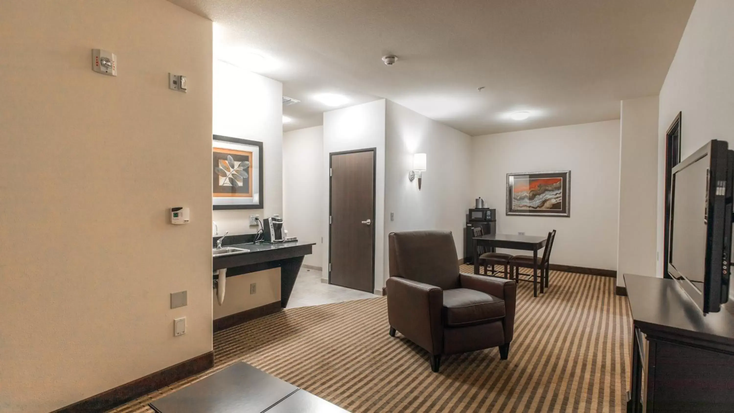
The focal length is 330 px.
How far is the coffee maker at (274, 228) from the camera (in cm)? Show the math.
Opposite edges: (274, 216), (274, 242)
Real size ≈ 27.7 cm
Apparent size = 242 − 216 = 26 px
Depth = focal length × real size / apparent size = 330 × 27.7 / 26 = 351.6 cm
